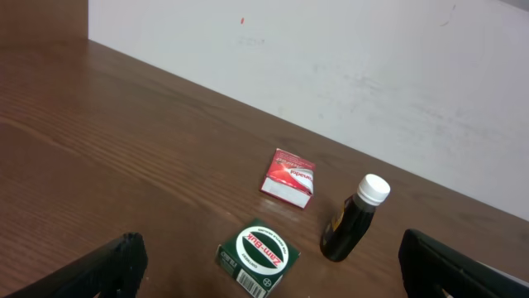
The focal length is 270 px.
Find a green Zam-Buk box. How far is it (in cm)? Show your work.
Pixel: (256, 256)
Endpoints: (235, 237), (280, 278)
Size in pixels = sqrt((280 - 235)^2 + (278 - 237)^2) = 61 px
Real size ≈ 5.8 cm
Depth = focal length * real size / size in pixels = 270 * 5.8 / 61 = 25.7 cm
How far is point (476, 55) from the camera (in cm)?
47.2
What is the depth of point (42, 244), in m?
0.229
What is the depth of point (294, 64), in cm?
54.6
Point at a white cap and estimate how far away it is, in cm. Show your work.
Pixel: (374, 186)
Endpoints: (361, 181), (384, 198)
Size in pixels = sqrt((384 - 361)^2 + (198 - 181)^2) = 29 px
Real size ≈ 2.9 cm
Depth = focal length * real size / size in pixels = 270 * 2.9 / 29 = 27.0 cm
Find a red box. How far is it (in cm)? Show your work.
Pixel: (289, 179)
Endpoints: (269, 169), (312, 187)
Size in pixels = sqrt((312 - 269)^2 + (187 - 169)^2) = 47 px
Real size ≈ 6.5 cm
Depth = focal length * real size / size in pixels = 270 * 6.5 / 47 = 37.3 cm
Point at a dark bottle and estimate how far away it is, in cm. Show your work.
Pixel: (348, 227)
Endpoints: (343, 210), (368, 228)
Size in pixels = sqrt((368 - 343)^2 + (228 - 210)^2) = 31 px
Real size ≈ 3.3 cm
Depth = focal length * real size / size in pixels = 270 * 3.3 / 31 = 28.7 cm
